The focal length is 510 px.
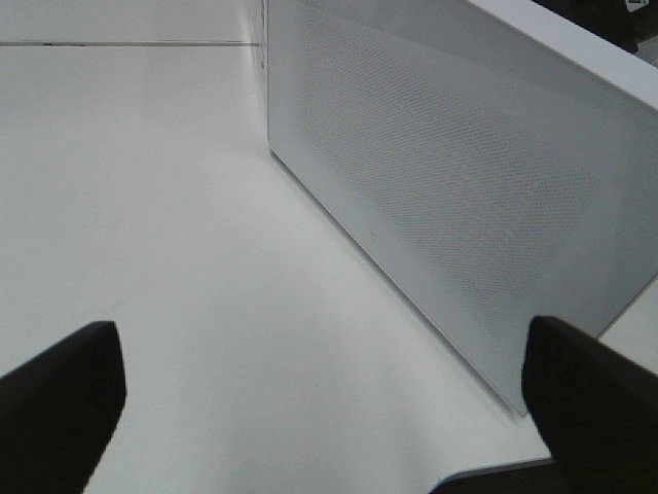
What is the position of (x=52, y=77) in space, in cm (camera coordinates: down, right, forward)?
(-16.5, -30.8, 57.6)

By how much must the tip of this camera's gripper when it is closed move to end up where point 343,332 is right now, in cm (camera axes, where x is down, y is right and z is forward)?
(5.2, 1.3, 27.1)

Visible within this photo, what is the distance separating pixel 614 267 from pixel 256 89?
17.49 inches

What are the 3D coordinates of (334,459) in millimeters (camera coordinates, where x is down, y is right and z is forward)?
(153, 5, 332)

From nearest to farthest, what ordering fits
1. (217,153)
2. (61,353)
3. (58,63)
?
(61,353), (217,153), (58,63)

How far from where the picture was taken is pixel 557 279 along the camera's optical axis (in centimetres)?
27.2

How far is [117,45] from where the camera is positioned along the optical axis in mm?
625

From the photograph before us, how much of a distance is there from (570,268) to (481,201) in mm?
60

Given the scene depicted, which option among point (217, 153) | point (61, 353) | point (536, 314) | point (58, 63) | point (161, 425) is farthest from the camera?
point (58, 63)

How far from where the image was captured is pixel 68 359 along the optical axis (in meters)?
0.10

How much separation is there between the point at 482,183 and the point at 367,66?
0.11 m

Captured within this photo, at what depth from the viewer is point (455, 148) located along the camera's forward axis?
0.30 m

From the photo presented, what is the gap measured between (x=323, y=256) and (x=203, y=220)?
0.11 meters

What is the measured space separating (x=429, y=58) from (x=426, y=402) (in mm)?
232

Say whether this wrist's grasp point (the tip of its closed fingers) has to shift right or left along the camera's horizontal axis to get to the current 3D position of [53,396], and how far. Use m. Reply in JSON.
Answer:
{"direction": "left", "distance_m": 0.049}

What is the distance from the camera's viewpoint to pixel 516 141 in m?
0.26

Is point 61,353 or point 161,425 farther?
point 161,425

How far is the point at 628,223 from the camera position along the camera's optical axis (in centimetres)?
22.6

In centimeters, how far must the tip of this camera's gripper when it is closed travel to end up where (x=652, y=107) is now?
16.7

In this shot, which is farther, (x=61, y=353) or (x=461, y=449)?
(x=461, y=449)

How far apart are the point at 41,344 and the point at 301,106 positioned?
26.7cm

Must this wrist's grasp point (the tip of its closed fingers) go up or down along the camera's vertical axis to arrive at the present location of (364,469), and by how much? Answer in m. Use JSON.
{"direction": "down", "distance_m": 0.126}

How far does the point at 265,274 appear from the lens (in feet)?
1.39

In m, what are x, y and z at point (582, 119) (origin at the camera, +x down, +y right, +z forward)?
(-0.046, 0.112, 0.224)

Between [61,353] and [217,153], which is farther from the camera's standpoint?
[217,153]

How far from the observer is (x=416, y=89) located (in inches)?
11.93

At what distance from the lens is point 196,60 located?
2.021 ft
